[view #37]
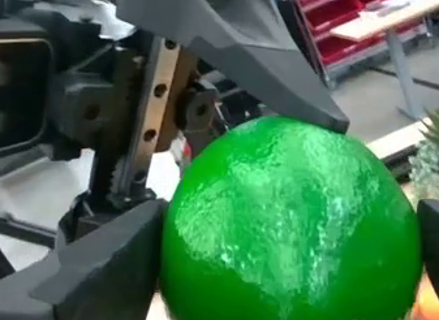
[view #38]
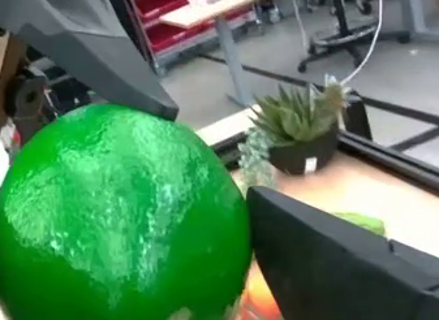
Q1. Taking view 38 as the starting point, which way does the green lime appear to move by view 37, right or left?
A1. Right

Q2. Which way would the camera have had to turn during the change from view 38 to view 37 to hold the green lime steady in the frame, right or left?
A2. Right

